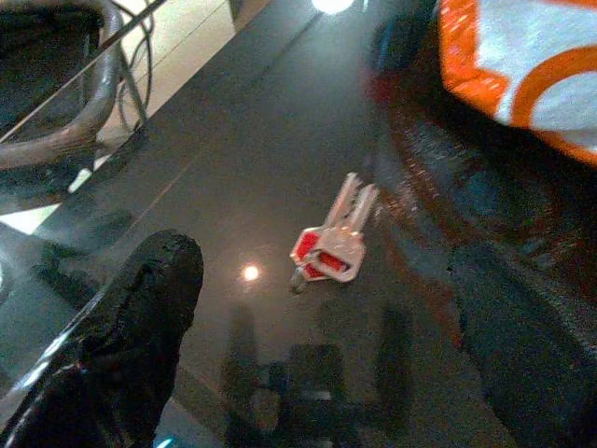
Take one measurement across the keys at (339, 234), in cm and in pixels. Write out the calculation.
Physical size ≈ 5.1 cm
Edges: (313, 281), (368, 185)
Size in pixels = √((368 − 313)² + (281 − 185)²) = 111 px
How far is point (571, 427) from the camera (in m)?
0.060
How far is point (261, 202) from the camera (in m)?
0.195
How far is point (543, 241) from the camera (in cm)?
16.0
